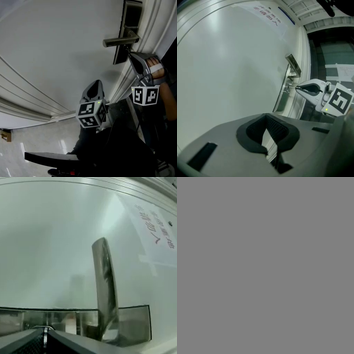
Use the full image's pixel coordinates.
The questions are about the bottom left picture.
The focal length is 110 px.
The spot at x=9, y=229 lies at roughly 185 mm from the camera.
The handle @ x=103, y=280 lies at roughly 124 mm from the camera.
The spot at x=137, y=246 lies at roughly 281 mm from the camera.
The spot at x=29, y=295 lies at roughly 142 mm from the camera.
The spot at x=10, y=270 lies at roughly 149 mm from the camera.
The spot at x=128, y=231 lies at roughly 297 mm from the camera.
